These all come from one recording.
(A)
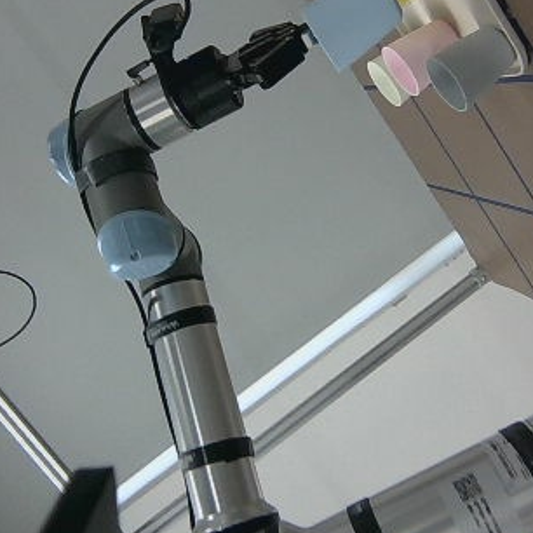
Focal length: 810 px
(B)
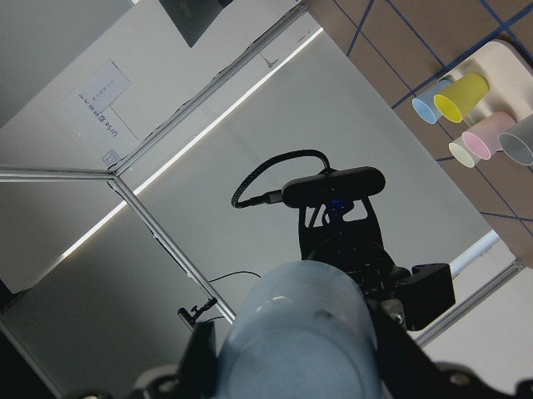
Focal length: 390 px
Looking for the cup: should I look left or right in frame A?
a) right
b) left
a)
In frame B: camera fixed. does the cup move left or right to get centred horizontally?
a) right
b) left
b)
